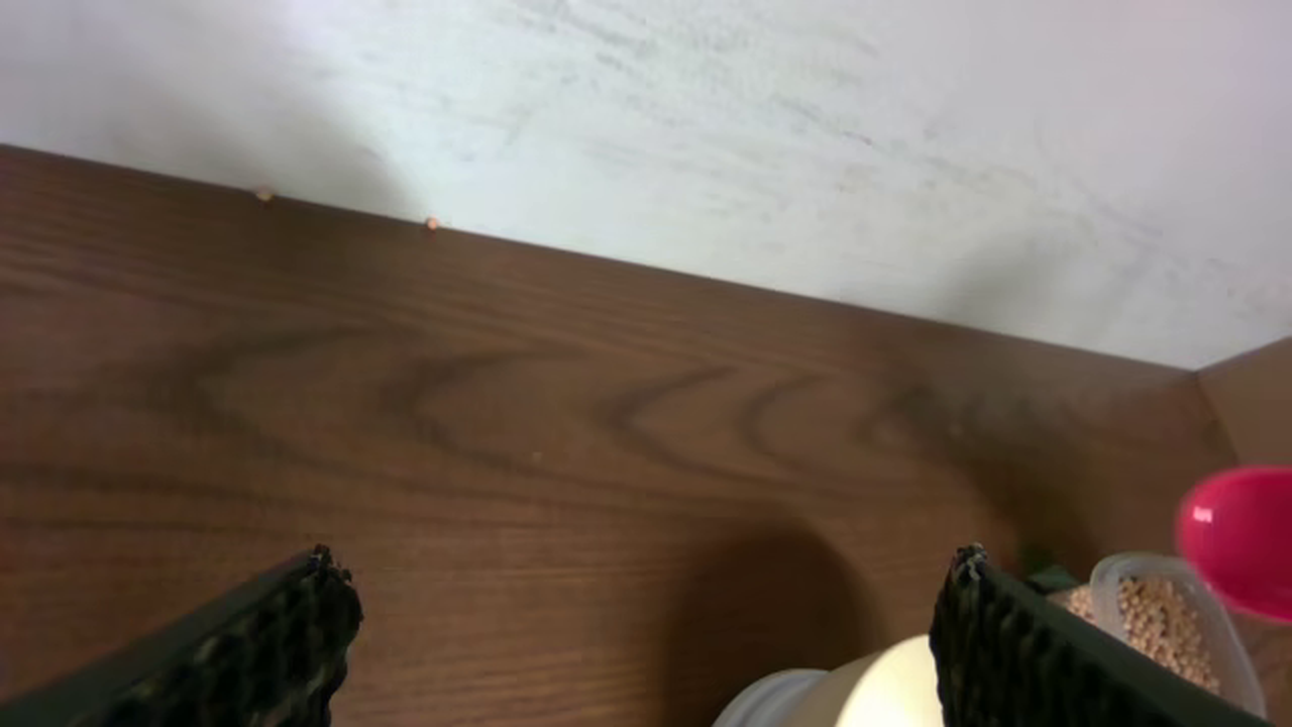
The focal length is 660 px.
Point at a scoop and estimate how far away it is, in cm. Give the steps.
Position in the image: (1236, 511)
Opposite edges: (1234, 469), (1234, 608)
Size in pixels = 608 - 469 = 139 px
Actual size ≈ 6.0 cm
Distance from the camera = focal length * actual size / size in pixels = 660 * 6.0 / 139 = 28.5 cm
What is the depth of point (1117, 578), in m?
0.415
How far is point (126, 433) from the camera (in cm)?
24.2
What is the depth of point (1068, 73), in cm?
32.1
